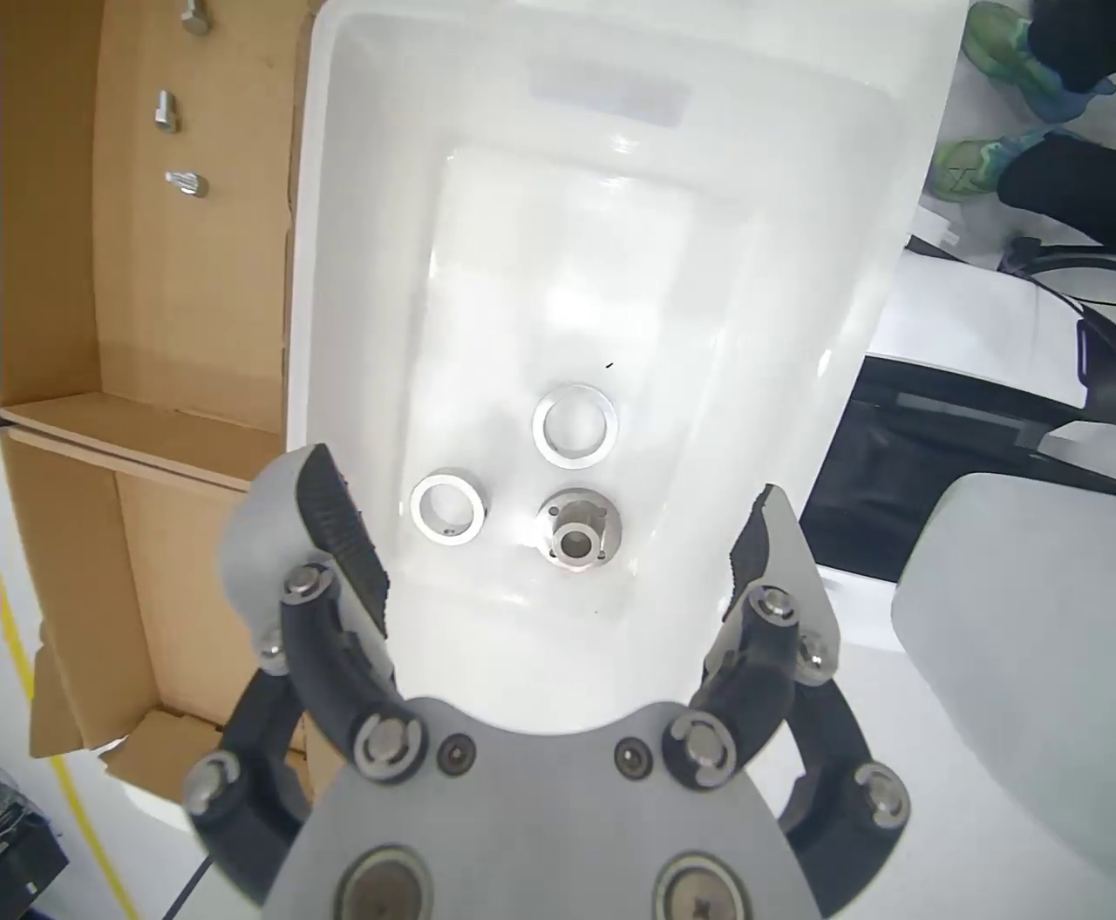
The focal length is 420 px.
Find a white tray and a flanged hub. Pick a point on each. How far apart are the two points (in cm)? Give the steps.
White tray: at (365, 219), depth ~ 23.3 cm
Flanged hub: at (602, 526), depth ~ 25.4 cm
Difference across the image ~ 22.5 cm
Depth difference = 25.4 - 23.3 = 2.1 cm
Distance = sqrt(difference across the image**2 + depth difference**2) = sqrt(22.5**2 + 2.1**2) = 22.6 cm
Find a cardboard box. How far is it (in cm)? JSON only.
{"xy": [174, 286], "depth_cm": 26.0}
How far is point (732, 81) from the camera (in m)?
0.20
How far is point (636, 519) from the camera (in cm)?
26.8
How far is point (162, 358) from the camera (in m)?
0.28
